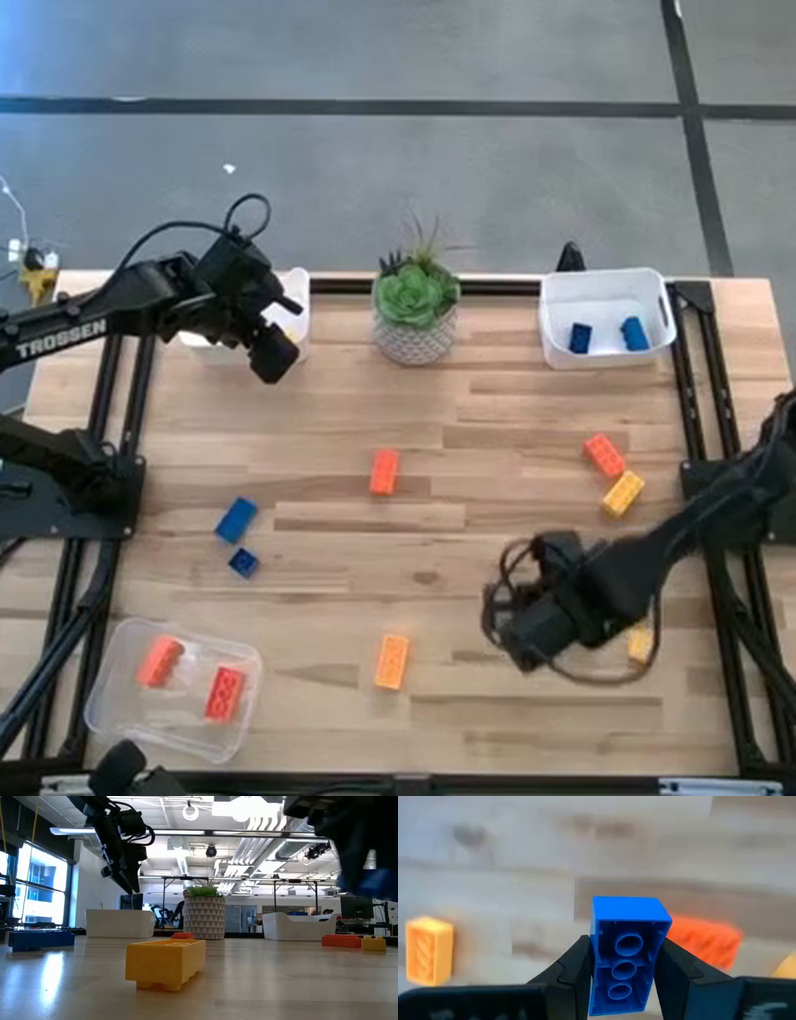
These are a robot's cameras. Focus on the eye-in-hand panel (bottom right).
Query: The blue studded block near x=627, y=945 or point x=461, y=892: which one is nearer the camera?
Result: The blue studded block near x=627, y=945.
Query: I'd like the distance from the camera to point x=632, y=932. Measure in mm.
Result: 85 mm.
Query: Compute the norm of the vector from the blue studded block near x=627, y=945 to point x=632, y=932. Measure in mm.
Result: 8 mm.
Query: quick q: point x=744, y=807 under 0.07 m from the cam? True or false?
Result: False.
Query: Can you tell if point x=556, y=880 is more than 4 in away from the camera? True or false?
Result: True.
